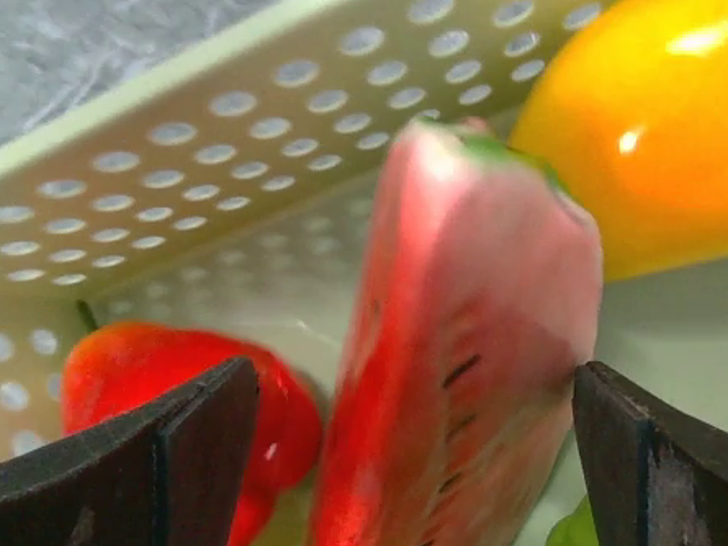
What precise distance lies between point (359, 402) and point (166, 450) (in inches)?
1.22

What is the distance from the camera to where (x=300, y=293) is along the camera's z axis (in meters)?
0.201

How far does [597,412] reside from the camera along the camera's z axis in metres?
0.119

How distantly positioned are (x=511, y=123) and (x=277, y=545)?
0.460 feet

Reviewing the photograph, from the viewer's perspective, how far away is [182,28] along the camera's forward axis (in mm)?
221

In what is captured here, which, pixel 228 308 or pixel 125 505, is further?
pixel 228 308

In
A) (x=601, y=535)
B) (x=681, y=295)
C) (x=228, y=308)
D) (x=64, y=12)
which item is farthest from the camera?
(x=64, y=12)

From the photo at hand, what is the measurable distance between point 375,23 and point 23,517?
96mm

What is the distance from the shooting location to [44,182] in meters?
0.143

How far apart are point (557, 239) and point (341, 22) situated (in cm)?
5.5

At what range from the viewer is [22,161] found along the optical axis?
134mm

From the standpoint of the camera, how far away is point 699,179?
4.89 inches

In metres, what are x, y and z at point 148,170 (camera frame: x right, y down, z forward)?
(-0.048, -0.023, 0.151)

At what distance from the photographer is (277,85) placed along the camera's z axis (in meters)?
0.132

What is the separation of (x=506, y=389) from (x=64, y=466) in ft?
0.242

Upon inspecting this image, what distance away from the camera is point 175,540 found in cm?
10.6

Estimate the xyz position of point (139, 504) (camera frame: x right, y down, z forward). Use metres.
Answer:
(-0.032, 0.034, 0.096)

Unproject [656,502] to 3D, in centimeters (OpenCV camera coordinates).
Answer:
(4.2, 3.3, 8.6)

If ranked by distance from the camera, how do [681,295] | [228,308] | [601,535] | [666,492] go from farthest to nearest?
[228,308] → [681,295] → [601,535] → [666,492]

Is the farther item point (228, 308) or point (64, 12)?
point (64, 12)

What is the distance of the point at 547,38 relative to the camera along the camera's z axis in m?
0.145

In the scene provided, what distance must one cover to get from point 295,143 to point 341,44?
0.039 meters
